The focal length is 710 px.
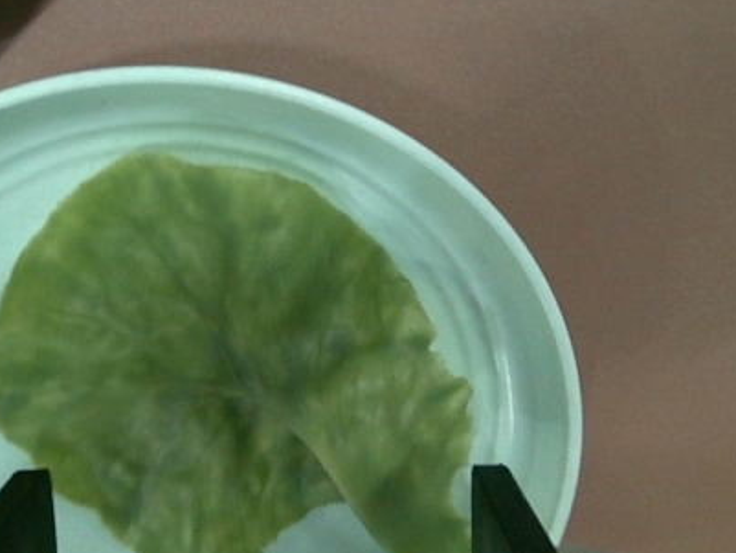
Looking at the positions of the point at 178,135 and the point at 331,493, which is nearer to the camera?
the point at 178,135

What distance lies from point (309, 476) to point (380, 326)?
0.046 m

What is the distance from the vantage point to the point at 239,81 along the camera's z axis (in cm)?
13.3

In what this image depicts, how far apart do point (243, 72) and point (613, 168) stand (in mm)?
96

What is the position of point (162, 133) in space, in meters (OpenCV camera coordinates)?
(-0.045, -0.031, 0.150)

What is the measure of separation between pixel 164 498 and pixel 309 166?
96 millimetres

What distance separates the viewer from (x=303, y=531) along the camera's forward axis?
20.0 cm

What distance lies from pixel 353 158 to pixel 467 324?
0.160 feet

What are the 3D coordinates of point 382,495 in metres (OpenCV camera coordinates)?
(0.003, 0.052, 0.177)

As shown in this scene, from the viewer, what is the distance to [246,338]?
0.166 metres

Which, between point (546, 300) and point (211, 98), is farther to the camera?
point (546, 300)

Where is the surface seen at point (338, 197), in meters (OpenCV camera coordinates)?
(-0.007, -0.018, 0.163)

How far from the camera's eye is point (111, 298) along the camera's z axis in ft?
0.524

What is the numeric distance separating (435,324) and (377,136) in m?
0.054

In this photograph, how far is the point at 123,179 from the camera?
0.499 feet

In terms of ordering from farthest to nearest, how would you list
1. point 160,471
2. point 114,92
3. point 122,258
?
point 160,471
point 122,258
point 114,92

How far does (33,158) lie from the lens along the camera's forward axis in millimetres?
147

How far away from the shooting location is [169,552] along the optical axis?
0.193 metres

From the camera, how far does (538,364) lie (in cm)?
17.2

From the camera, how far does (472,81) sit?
6.68 inches

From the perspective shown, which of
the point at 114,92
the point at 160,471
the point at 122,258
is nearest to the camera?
the point at 114,92

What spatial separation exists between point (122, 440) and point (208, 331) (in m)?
0.039

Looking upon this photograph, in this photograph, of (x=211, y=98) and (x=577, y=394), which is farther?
(x=577, y=394)
